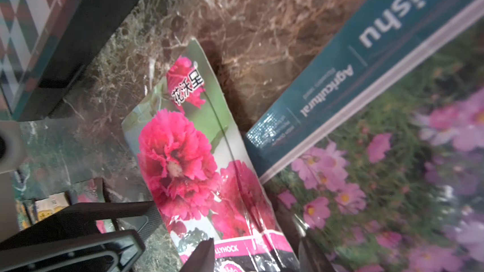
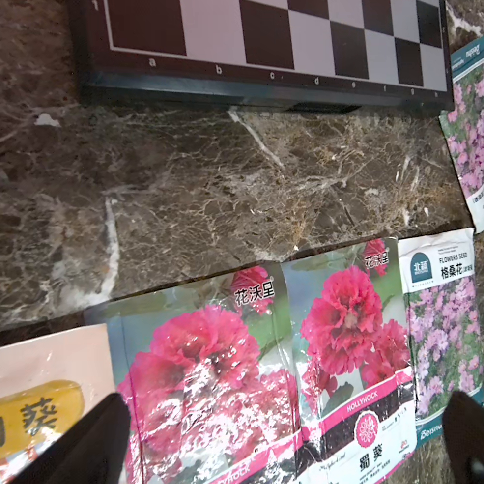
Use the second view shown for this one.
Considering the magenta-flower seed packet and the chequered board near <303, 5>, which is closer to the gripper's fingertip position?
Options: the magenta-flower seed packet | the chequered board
the magenta-flower seed packet
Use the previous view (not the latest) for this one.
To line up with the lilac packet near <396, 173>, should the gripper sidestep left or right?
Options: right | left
right
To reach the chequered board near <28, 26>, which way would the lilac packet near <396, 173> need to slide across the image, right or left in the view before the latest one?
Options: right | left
left
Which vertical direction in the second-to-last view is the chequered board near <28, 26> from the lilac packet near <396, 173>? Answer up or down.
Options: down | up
up
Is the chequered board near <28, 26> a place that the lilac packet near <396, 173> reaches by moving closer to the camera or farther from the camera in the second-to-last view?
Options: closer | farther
farther
